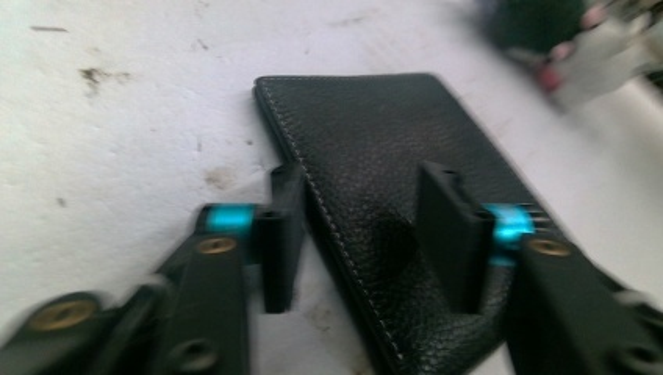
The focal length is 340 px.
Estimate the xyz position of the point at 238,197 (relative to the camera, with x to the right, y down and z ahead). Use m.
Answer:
(-0.029, 0.003, 0.106)

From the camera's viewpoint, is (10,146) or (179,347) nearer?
(179,347)

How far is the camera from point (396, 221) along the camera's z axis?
0.333 ft

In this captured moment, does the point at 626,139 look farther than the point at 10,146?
Yes

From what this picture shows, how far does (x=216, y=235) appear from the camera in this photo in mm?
69

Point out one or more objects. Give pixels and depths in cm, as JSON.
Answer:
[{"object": "flat wallet", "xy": [399, 194], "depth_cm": 10.8}]

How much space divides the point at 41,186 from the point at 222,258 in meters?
0.060

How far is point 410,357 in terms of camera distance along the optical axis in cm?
8.2

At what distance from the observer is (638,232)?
208 millimetres

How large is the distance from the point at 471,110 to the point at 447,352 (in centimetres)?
14.6

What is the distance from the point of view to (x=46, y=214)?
3.25 inches

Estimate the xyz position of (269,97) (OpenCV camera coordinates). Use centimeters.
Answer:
(-2.2, -3.2, 12.1)

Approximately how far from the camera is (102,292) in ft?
0.261

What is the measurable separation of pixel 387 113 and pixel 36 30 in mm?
119

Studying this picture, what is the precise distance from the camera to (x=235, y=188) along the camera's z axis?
0.353 feet

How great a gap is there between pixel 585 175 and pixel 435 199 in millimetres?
185

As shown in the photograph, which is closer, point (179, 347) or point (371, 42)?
point (179, 347)

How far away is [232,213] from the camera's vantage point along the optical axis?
7.7cm
